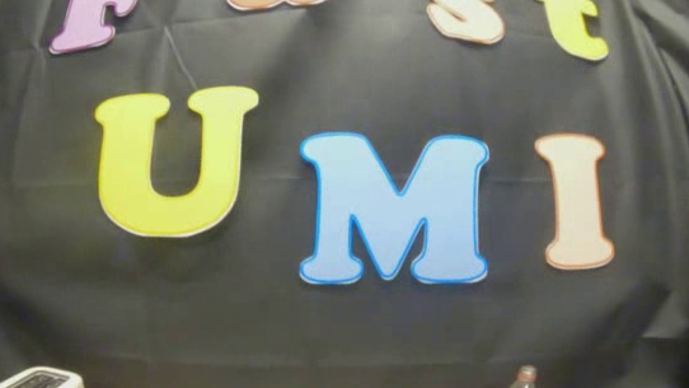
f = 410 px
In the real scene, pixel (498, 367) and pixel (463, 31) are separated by 837 mm, point to point.
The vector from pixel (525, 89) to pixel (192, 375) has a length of 1004 mm.
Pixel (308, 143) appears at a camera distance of 768 mm.
